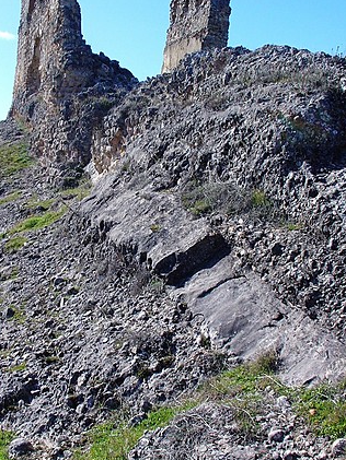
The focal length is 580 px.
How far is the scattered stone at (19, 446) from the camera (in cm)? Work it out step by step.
Endpoints: (8, 448), (34, 448)
Physical span: about 26.9 cm
Span in pixels = 34 - 8 = 26 px
Distance from the camera = focal length * physical span / span in pixels = 580 * 26.9 / 26 = 600.1 cm
